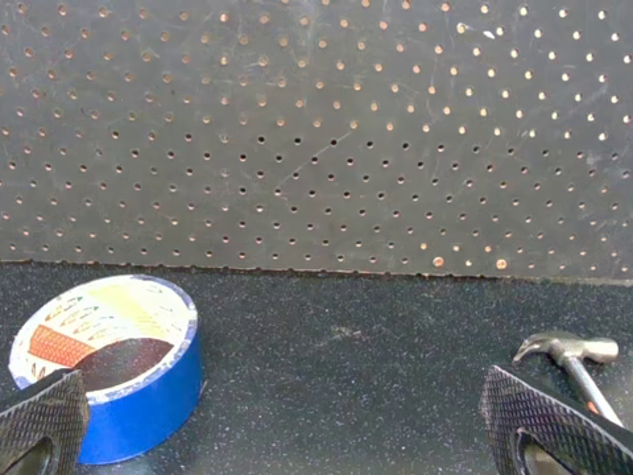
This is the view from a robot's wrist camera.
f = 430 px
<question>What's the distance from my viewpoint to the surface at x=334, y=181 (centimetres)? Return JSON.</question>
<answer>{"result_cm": 31.7}</answer>
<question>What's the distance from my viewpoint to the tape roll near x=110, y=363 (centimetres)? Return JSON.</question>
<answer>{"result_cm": 25.6}</answer>
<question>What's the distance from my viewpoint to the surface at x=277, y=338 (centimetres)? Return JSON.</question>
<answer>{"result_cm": 28.7}</answer>
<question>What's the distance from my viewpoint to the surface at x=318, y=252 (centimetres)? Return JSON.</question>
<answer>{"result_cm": 33.9}</answer>
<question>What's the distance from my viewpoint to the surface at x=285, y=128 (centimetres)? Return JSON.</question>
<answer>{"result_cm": 30.0}</answer>
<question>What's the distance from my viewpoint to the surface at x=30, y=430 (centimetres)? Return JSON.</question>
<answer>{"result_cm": 7.1}</answer>
